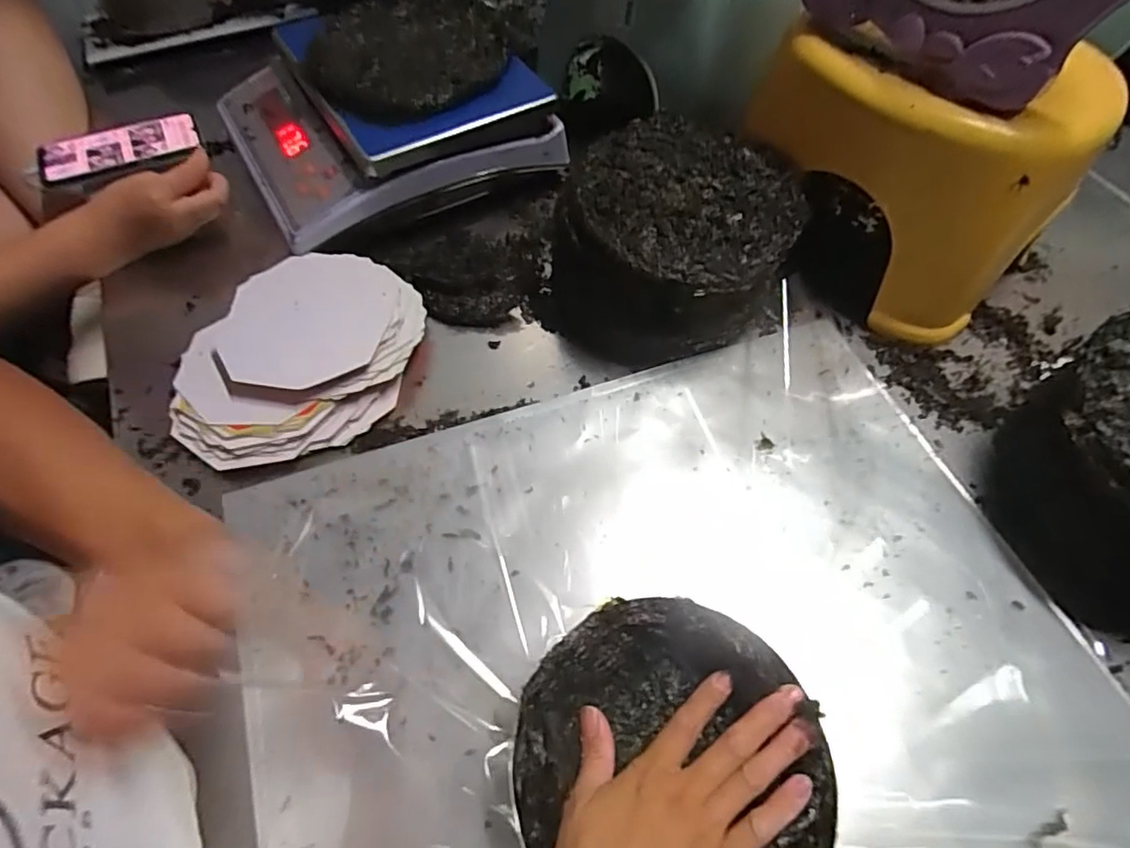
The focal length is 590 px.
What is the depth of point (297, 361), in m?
0.50
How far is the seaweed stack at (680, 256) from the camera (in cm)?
55.4
